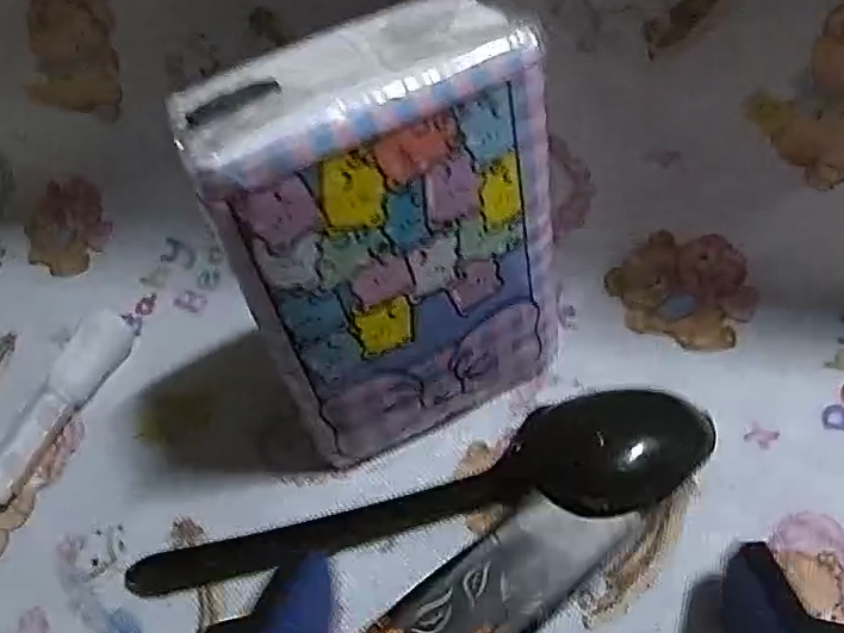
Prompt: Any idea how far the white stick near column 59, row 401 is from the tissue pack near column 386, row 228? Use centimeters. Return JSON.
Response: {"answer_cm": 10.4}

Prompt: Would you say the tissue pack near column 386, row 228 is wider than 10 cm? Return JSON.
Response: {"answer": false}

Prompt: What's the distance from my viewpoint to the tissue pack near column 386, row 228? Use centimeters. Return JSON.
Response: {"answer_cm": 10.1}

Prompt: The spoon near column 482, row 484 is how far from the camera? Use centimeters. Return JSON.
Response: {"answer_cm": 13.5}

